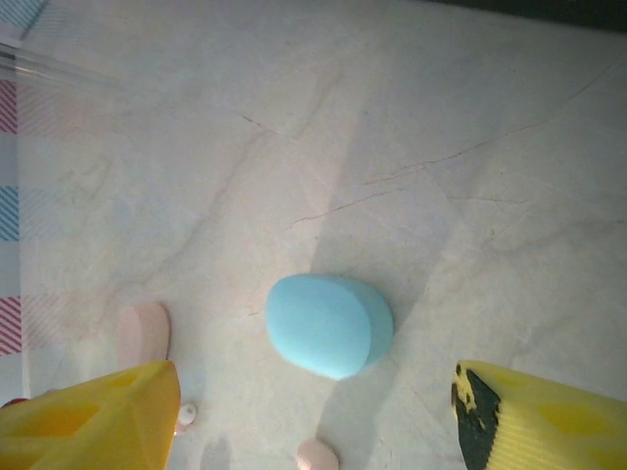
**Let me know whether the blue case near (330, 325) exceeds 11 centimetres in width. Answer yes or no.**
no

